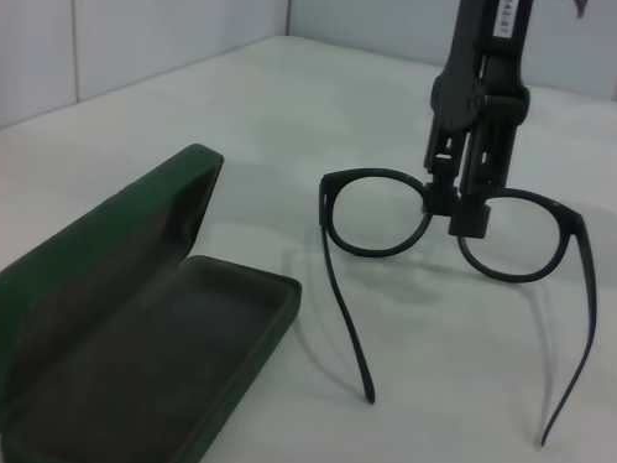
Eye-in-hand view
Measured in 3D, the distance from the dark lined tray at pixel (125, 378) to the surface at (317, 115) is 16 inches.
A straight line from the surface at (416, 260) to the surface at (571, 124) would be 14 inches long.
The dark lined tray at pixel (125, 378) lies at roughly 12 inches from the camera.
